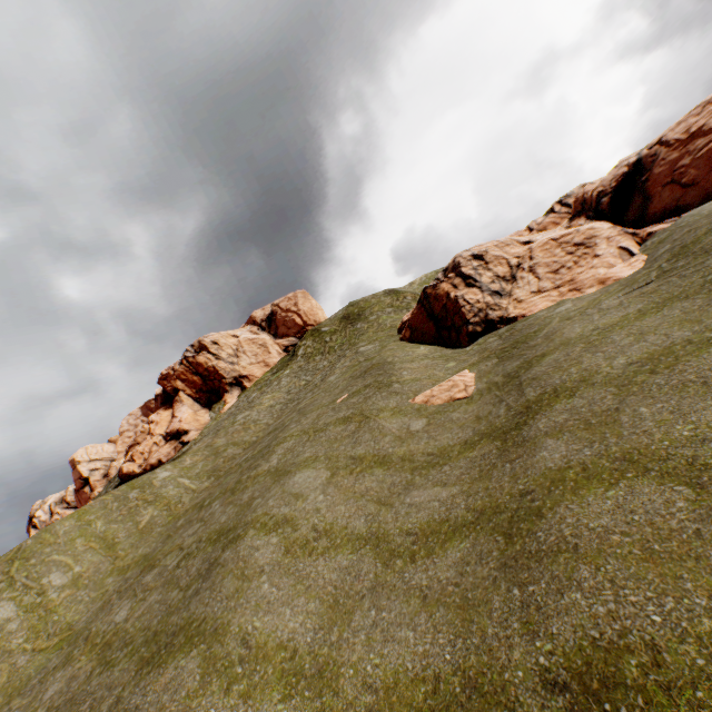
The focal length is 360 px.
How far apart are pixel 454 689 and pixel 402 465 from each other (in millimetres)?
6950

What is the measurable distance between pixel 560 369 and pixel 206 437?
30.8 meters

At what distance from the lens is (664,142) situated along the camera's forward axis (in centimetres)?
1967

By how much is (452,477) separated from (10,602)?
1929cm

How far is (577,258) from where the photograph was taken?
18.8 m

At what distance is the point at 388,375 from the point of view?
20.4 metres

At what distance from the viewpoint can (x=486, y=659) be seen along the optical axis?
518cm

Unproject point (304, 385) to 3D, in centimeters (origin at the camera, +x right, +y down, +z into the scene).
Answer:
(-510, 290, 3506)

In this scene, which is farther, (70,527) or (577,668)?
(70,527)

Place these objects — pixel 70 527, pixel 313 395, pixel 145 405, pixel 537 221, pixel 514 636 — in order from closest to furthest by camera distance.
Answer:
1. pixel 514 636
2. pixel 70 527
3. pixel 313 395
4. pixel 537 221
5. pixel 145 405

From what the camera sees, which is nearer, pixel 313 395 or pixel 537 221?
pixel 313 395

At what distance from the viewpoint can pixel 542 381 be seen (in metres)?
10.7

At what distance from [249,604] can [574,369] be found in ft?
34.5

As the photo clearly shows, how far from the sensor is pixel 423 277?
49.3 meters

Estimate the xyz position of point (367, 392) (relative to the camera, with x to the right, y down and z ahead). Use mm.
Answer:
(635, 1965, 19344)

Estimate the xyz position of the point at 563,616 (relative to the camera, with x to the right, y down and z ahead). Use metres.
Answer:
(2.84, 3.57, 4.88)

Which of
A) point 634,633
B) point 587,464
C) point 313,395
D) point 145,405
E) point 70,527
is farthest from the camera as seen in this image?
point 145,405

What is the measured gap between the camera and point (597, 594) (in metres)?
4.77

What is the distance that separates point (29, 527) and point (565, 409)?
260 ft

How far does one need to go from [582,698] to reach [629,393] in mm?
5964

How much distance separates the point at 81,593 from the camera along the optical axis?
1548 cm

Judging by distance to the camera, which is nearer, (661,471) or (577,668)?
(577,668)

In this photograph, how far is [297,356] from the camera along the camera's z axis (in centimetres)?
4447
